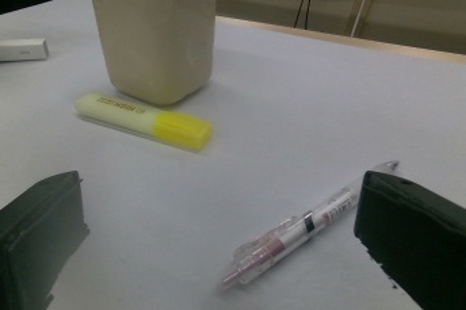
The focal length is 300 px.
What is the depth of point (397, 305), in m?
0.13
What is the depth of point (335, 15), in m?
1.31
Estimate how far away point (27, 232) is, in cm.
6.1
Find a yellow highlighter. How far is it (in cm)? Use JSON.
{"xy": [174, 126], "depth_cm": 21.8}
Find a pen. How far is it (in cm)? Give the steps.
Location: (259, 253)
Edges: (285, 222), (300, 244)
Size in the image = √((300 - 285)² + (244 - 222)²) = 27 px
True size ≈ 1.4 cm
Distance = focal length · true size / size in the image = 300 · 1.4 / 27 = 15.6 cm
